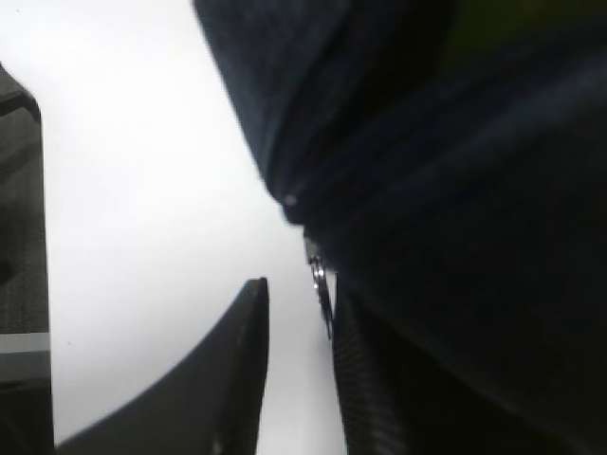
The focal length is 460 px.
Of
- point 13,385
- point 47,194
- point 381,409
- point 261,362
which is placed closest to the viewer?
point 381,409

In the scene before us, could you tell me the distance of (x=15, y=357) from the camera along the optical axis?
61.6 centimetres

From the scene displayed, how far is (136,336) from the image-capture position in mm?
184

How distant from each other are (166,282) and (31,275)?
3.581 ft

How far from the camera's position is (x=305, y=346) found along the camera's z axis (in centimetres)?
17.3

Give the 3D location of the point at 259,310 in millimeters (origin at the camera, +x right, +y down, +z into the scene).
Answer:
(-10, 21, 99)

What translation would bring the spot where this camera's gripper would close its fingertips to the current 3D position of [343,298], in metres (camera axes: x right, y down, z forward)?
(0.010, -0.006, -0.017)

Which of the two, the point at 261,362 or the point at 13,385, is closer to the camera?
the point at 261,362

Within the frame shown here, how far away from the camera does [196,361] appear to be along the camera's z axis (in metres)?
0.080

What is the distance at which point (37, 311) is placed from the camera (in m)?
1.061

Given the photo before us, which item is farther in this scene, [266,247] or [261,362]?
[266,247]

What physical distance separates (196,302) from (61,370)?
0.057 m

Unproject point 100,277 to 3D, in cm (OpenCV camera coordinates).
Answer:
(-8.7, 2.8, 19.7)

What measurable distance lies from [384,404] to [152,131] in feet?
0.636

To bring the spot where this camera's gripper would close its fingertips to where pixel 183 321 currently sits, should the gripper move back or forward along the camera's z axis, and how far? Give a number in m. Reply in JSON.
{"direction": "forward", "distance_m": 0.063}

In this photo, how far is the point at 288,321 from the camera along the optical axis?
0.178 meters

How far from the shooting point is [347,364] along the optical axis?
100 millimetres

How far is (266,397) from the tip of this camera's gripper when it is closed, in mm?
63

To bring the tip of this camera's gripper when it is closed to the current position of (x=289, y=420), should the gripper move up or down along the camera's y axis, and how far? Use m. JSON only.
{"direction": "down", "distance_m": 0.048}

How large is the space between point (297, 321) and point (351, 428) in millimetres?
80

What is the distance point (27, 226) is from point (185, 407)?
1294mm

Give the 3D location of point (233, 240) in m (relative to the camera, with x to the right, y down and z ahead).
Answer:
(-0.030, 0.013, 0.196)

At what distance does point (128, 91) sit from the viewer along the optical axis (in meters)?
0.242

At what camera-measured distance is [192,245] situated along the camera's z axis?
19.8cm

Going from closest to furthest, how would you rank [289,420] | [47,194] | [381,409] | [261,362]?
[381,409] → [261,362] → [289,420] → [47,194]
